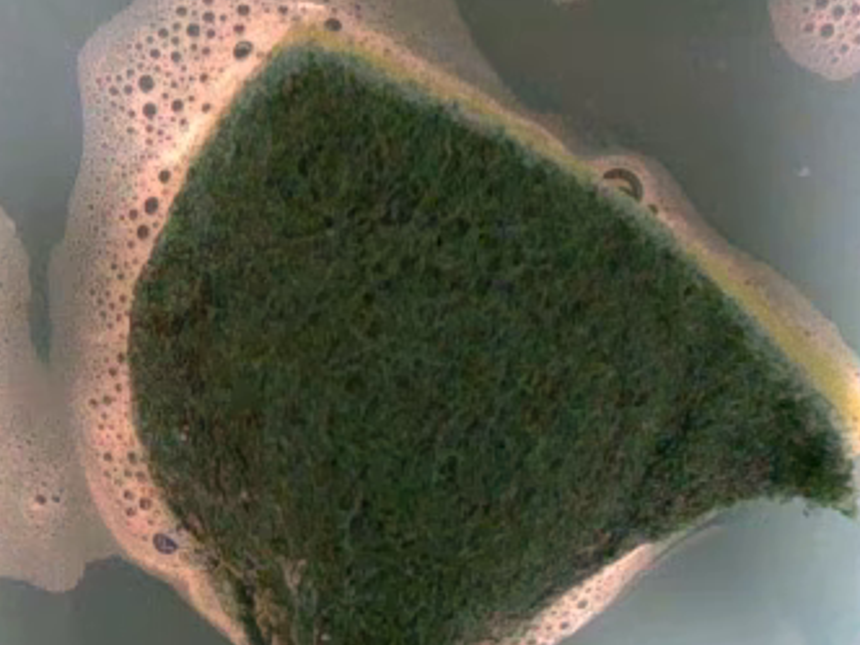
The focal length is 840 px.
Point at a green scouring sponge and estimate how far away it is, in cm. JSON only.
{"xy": [459, 389], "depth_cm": 7.9}
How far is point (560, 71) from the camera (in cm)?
8.2
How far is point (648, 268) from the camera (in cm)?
7.9
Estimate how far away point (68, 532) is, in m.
0.088
